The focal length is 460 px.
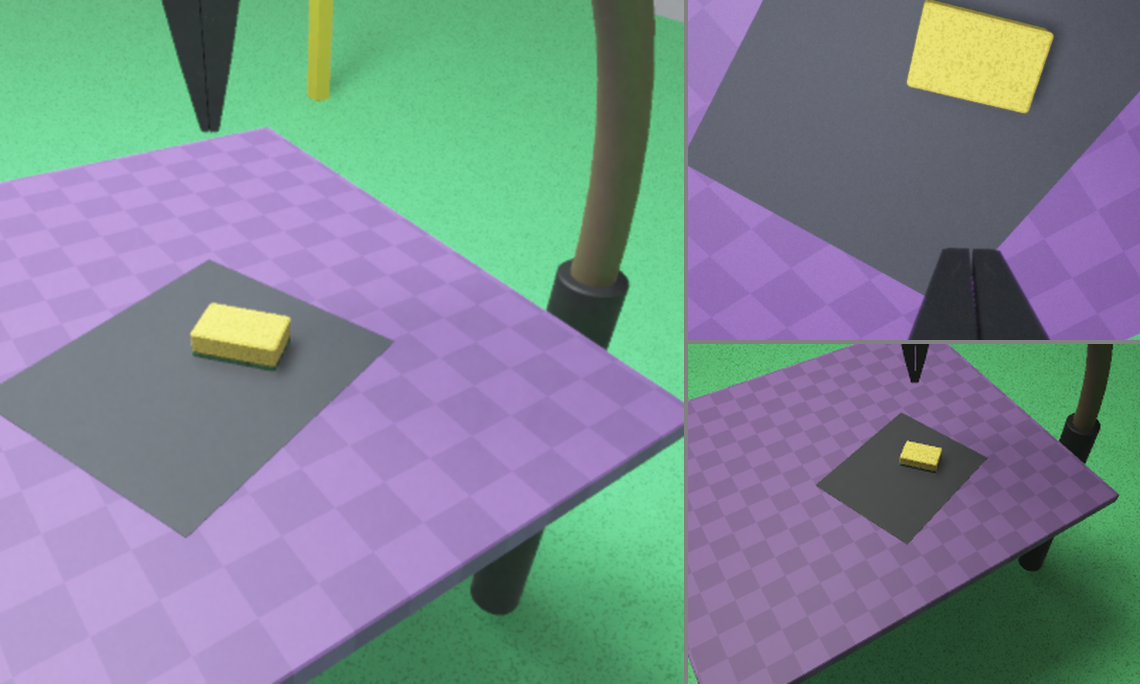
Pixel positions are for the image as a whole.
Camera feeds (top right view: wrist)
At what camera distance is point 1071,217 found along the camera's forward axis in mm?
410

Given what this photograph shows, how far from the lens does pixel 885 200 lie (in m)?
0.410

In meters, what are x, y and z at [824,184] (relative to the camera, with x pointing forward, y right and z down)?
(0.406, -0.078, 0.013)

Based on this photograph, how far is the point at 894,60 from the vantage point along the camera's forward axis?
35.5 centimetres

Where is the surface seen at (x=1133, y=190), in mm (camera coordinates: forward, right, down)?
(395, 192, 17)

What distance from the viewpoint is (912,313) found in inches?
18.37

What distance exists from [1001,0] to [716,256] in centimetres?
34.3

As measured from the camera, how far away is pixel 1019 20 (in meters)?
0.337

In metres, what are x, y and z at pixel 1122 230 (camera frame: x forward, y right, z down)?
(0.413, 0.191, 0.055)

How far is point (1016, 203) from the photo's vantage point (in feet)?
1.329

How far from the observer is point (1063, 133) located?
1.228ft

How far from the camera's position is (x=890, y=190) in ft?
1.328

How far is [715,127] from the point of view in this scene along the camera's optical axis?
0.387m
